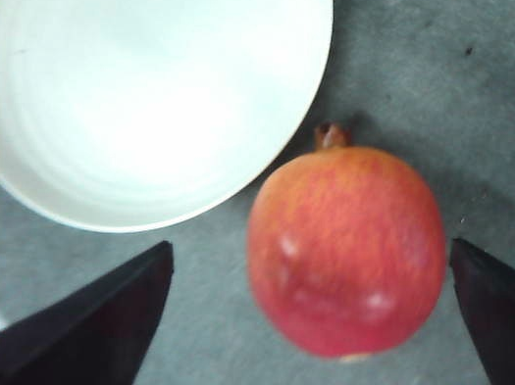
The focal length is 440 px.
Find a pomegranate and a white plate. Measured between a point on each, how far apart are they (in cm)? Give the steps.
Pomegranate: pixel (346, 242), depth ≈ 14.1 cm
White plate: pixel (161, 41), depth ≈ 23.8 cm
Difference across the image ≈ 12.7 cm
Depth difference = 23.8 - 14.1 = 9.7 cm
Distance = √(difference across the image² + depth difference²) = √(12.7² + 9.7²) = 16.0 cm
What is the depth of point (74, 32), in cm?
24.9
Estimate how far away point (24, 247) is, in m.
0.238
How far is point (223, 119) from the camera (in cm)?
22.6
